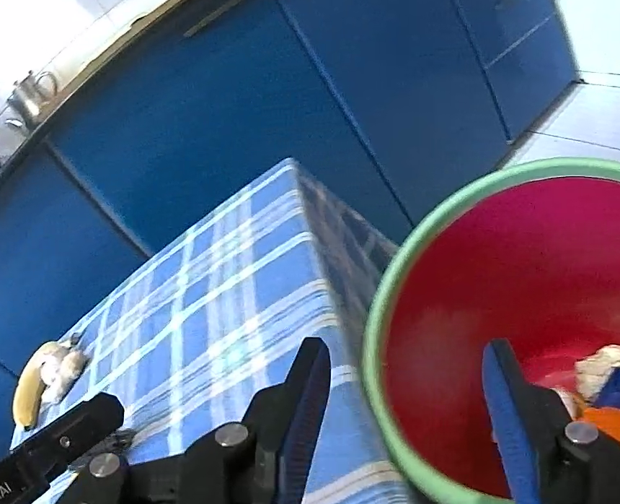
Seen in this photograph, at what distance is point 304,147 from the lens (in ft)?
2.769

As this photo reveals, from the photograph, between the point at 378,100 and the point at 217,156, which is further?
the point at 378,100

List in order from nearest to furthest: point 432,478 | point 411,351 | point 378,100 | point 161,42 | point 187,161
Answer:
point 432,478, point 411,351, point 161,42, point 187,161, point 378,100

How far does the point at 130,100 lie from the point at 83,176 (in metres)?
0.148

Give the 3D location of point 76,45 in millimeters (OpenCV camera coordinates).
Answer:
(-669, -533, 995)

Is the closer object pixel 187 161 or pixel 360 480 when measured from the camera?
pixel 360 480

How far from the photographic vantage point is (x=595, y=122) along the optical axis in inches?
39.64

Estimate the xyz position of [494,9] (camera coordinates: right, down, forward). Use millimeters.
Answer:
(434, -611, 917)

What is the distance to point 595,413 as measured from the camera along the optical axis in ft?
1.002

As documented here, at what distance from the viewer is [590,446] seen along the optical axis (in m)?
0.063

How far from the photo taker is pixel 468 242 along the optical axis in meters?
0.313

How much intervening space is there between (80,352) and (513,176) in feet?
1.645

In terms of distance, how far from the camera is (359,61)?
82.8 cm

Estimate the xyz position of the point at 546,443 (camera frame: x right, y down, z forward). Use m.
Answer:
(0.042, 0.037, 0.068)

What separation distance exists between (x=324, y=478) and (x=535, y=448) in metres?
0.165

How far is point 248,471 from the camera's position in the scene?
0.244 ft

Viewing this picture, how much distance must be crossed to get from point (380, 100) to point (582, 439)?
0.891 meters

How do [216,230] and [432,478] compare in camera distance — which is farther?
[216,230]

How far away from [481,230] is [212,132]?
0.572 meters

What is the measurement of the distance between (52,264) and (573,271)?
78.4 centimetres

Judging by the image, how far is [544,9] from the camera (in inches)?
38.72

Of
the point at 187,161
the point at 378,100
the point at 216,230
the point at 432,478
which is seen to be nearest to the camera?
the point at 432,478

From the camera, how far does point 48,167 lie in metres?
0.648
